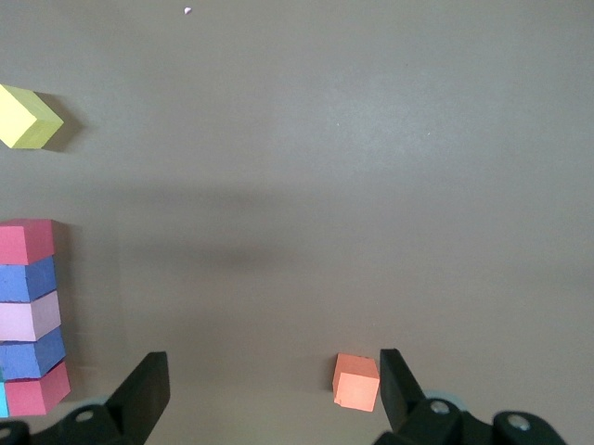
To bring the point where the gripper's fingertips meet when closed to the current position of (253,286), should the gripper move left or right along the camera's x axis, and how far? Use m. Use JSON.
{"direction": "left", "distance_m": 0.063}

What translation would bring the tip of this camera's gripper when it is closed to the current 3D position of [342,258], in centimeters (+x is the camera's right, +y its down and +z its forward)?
(8.1, -0.5, 41.0)

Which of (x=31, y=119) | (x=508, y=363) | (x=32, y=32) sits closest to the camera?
(x=31, y=119)

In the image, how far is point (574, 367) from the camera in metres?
0.600

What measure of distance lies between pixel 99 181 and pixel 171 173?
0.116m

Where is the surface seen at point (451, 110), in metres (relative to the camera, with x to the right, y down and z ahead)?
(0.225, -0.167, 0.527)

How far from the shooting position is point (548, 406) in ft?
2.020

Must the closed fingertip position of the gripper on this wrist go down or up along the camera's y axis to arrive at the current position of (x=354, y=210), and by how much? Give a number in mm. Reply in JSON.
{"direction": "up", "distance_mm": 80}

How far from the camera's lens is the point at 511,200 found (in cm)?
54.9

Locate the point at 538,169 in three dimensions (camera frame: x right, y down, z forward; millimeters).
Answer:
(363, -83, 539)

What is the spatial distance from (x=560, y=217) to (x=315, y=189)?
38.3 centimetres

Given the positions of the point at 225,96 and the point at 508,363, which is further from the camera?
the point at 508,363

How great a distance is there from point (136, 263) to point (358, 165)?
0.390 metres

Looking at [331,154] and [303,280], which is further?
[303,280]

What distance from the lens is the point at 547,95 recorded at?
1.701 feet

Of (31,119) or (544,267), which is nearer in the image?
(31,119)

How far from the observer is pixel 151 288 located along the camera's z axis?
594 mm

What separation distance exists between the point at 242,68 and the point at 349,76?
157mm

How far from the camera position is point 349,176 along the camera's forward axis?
55.0 centimetres

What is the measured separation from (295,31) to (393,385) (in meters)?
0.511

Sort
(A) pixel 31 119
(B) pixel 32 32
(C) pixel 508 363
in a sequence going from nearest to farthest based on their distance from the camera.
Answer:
1. (A) pixel 31 119
2. (B) pixel 32 32
3. (C) pixel 508 363

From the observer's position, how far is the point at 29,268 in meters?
0.536

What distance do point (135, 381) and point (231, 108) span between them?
0.472m

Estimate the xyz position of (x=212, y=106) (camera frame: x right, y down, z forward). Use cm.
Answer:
(-13.0, -17.7, 53.6)

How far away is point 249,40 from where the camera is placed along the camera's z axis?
0.517 meters

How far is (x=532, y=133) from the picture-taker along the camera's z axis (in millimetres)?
529

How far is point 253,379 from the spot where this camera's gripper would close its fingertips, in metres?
0.508
